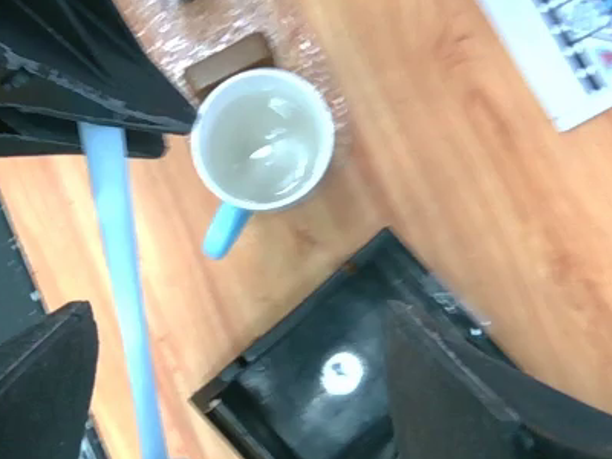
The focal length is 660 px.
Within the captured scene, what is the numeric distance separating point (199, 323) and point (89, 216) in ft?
0.391

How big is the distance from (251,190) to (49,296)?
193 millimetres

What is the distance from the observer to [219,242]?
39.4cm

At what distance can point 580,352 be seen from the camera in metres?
0.485

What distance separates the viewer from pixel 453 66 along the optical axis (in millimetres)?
497

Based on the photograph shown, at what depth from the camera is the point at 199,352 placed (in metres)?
0.489

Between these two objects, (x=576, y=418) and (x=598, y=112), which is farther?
(x=598, y=112)

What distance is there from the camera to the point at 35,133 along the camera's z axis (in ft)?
0.639

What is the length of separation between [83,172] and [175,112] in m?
0.303

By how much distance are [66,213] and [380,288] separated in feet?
0.806

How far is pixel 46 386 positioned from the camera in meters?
0.106

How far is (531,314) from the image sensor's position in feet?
1.597

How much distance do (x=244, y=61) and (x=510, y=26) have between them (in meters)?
0.208

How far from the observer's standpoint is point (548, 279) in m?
0.488

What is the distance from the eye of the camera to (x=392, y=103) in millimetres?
496

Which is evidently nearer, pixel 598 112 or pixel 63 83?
pixel 63 83

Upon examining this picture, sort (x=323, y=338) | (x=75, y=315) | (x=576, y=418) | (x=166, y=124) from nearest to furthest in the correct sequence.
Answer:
(x=576, y=418) → (x=75, y=315) → (x=166, y=124) → (x=323, y=338)

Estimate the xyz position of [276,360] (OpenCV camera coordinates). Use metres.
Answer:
(-0.023, 0.096, 0.484)

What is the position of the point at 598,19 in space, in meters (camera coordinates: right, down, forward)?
(0.209, -0.151, 0.495)

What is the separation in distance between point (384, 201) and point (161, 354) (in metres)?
0.203

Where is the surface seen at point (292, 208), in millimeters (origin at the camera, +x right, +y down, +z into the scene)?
(-11, -15, 494)

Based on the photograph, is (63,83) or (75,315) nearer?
(75,315)

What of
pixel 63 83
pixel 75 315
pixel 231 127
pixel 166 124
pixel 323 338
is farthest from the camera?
pixel 323 338
